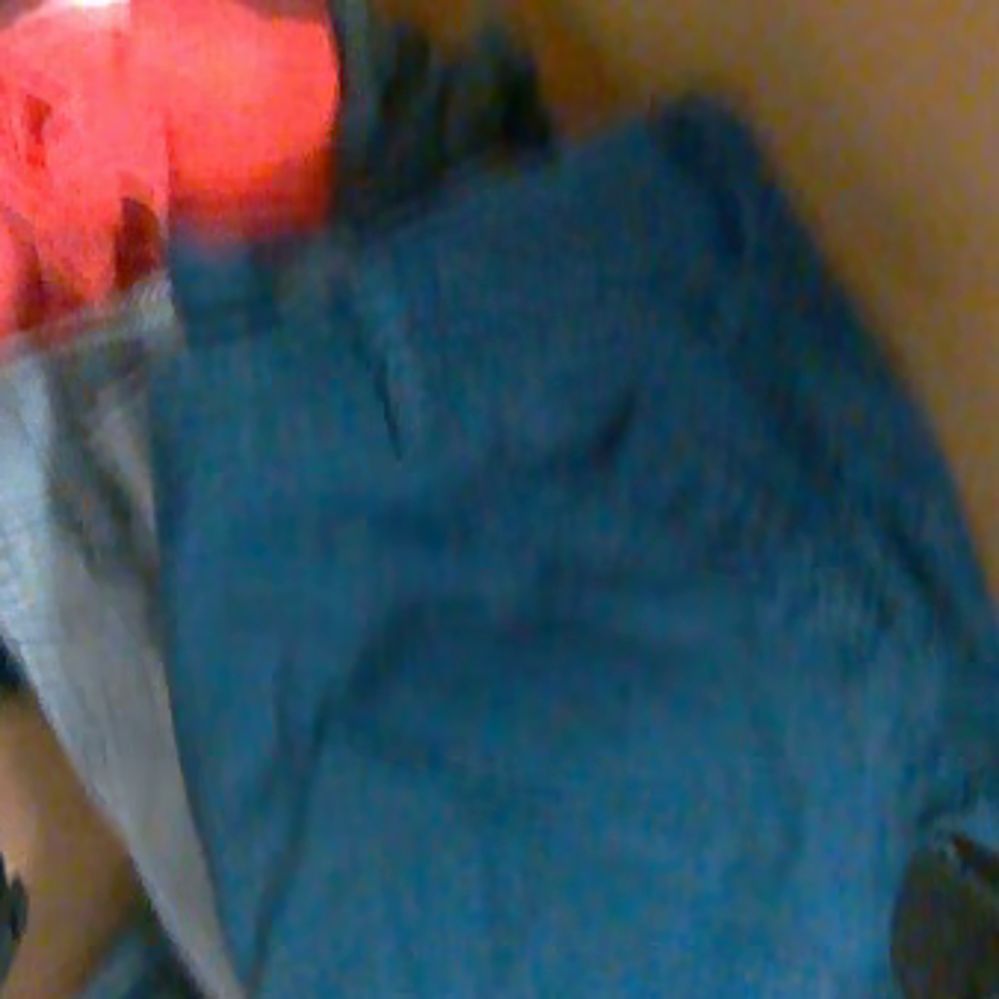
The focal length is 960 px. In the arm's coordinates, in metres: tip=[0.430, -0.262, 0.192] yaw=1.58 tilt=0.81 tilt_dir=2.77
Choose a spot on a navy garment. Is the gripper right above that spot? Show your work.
Navy garment: pixel (601, 693)
Going straight down, the gripper lands at: (257, 854)
Error right in the picture: about 0.076 m
Error up in the picture: about 0.035 m
Picture right, in the arm's axes = (cos(yaw), sin(yaw)) = (cos(1.58), sin(1.58)) = (-0.009, 1.000)
Picture up, in the arm's axes = (-sin(yaw), cos(yaw)) = (-1.000, -0.009)
Move = error right * picture right + error up * picture up = 0.076 * (-0.009, 1.000) + 0.035 * (-1.000, -0.009) = (-0.036, 0.076) m
Goal = tip + move = (0.430, -0.262) + (-0.036, 0.076) = (0.394, -0.186) m
Distance to move = sqrt((-0.036)^2 + 0.076^2) = 0.084 m
Lined up (within 0.02 m)? 0.084 >= 0.02, so no
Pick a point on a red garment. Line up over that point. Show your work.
Red garment: pixel (69, 122)
Going straight down, the gripper lands at: (257, 854)
Error right in the picture: about -0.056 m
Error up in the picture: about 0.177 m
Picture right, in the arm's axes = (cos(yaw), sin(yaw)) = (cos(1.58), sin(1.58)) = (-0.009, 1.000)
Picture up, in the arm's axes = (-sin(yaw), cos(yaw)) = (-1.000, -0.009)
Move = error right * picture right + error up * picture up = -0.056 * (-0.009, 1.000) + 0.177 * (-1.000, -0.009) = (-0.176, -0.058) m
Goal = tip + move = (0.430, -0.262) + (-0.176, -0.058) = (0.254, -0.320) m
Distance to move = sqrt((-0.176)^2 + (-0.058)^2) = 0.185 m
Already lined up (within 0.02 m)? 0.185 >= 0.02, so no
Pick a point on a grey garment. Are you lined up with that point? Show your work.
Grey garment: pixel (31, 432)
Going straight down, the gripper lands at: (257, 854)
Error right in the picture: about -0.055 m
Error up in the picture: about 0.091 m
Picture right, in the arm's axes = (cos(yaw), sin(yaw)) = (cos(1.58), sin(1.58)) = (-0.009, 1.000)
Picture up, in the arm's axes = (-sin(yaw), cos(yaw)) = (-1.000, -0.009)
Move = error right * picture right + error up * picture up = -0.055 * (-0.009, 1.000) + 0.091 * (-1.000, -0.009) = (-0.091, -0.056) m
Goal = tip + move = (0.430, -0.262) + (-0.091, -0.056) = (0.339, -0.318) m
Distance to move = sqrt((-0.091)^2 + (-0.056)^2) = 0.107 m
Lined up (within 0.02 m)? 0.107 >= 0.02, so no
